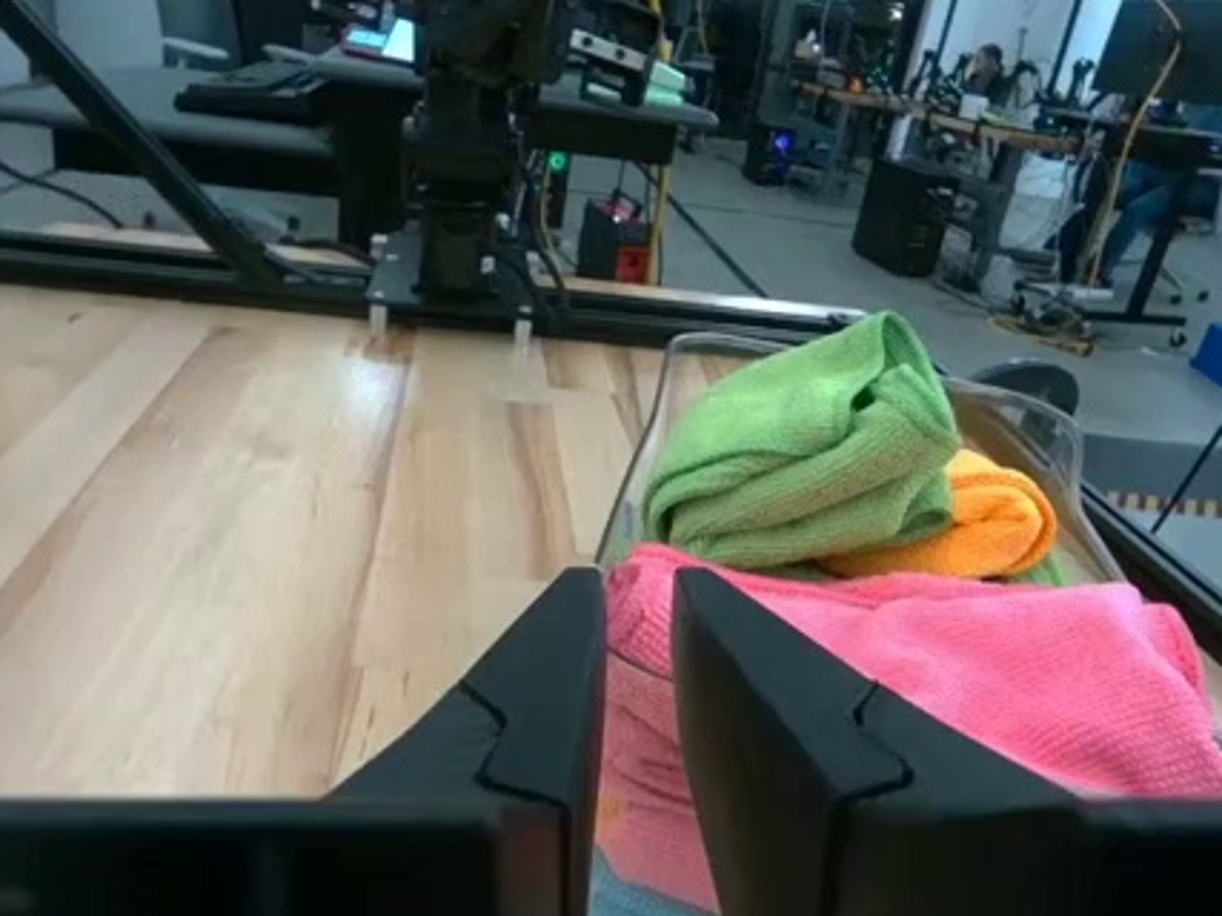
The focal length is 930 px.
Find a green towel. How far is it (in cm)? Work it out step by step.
Position in the image: (808, 450)
Edges: (649, 509), (947, 410)
Apparent span = sqrt((947 - 649)**2 + (509 - 410)**2) = 314 px
Real span ~ 9.9 cm
Distance from the camera = focal length * real span / apparent span = 930 * 9.9 / 314 = 29.3 cm
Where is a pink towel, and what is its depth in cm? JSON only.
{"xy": [1057, 668], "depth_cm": 21.7}
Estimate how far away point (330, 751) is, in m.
0.30
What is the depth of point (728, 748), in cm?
8.4
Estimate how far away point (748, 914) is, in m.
0.08
